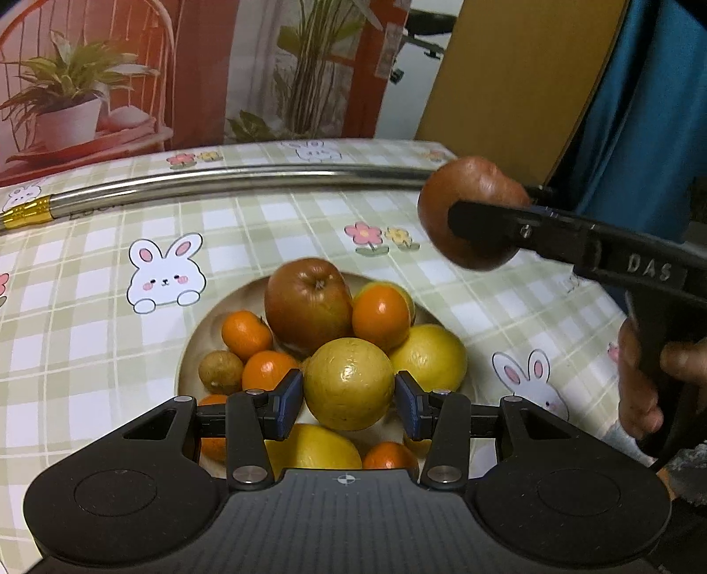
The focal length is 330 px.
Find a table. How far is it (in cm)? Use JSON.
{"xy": [80, 335], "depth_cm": 18.2}
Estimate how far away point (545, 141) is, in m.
0.511
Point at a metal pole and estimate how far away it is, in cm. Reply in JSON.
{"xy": [248, 179], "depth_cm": 32.9}
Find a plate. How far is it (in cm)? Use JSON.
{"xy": [195, 349], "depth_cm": 18.1}
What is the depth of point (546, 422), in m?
0.074
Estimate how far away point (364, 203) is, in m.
0.374
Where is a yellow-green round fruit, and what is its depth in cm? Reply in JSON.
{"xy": [349, 382], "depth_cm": 12.3}
